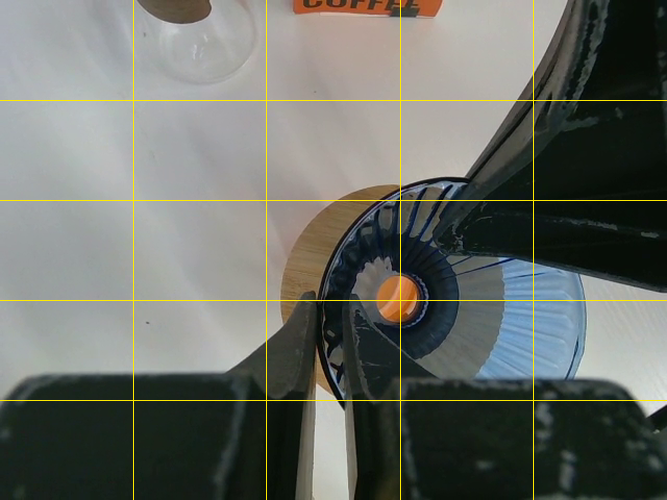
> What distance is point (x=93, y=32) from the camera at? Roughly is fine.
334 millimeters
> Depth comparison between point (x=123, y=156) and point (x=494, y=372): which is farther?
Point (x=123, y=156)
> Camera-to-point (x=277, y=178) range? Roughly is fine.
346 millimeters
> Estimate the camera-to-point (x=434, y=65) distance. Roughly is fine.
358 millimeters
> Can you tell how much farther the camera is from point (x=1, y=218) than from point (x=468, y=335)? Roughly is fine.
137 millimeters
